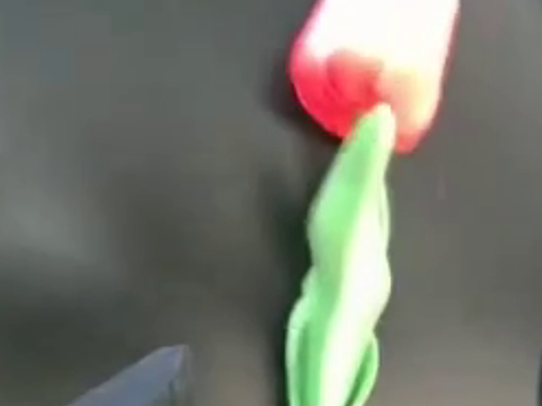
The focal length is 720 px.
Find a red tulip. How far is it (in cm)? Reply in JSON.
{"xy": [376, 34], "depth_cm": 16.1}
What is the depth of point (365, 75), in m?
0.16
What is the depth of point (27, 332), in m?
0.18
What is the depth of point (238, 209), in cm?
18.9
